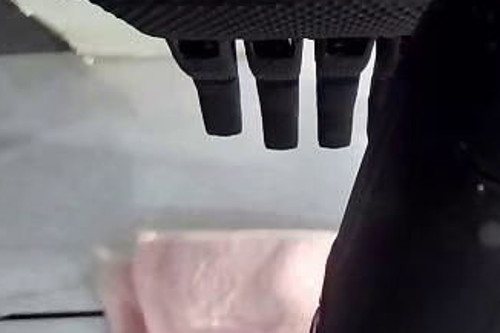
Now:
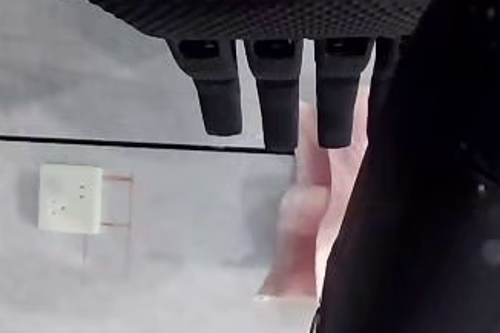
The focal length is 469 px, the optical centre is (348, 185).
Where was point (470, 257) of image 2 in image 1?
on the gripper
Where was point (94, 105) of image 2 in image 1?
out of view
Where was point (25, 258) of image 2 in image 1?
out of view
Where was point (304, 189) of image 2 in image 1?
out of view
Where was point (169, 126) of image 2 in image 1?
out of view
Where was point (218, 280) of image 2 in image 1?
out of view
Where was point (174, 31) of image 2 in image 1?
on the gripper
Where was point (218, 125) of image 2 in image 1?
on the gripper
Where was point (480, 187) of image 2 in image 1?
on the gripper
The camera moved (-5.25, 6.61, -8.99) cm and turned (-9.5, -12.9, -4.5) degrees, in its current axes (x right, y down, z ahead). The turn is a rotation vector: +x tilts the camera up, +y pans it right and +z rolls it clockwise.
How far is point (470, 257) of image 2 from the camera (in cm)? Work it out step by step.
Match in image 1: it moves with the camera, so can't triangulate
Depth by eye ≈ 5.3 cm
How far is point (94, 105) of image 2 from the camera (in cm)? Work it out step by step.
Match in image 1: out of view, so can't triangulate
Depth by eye ≈ 62.1 cm
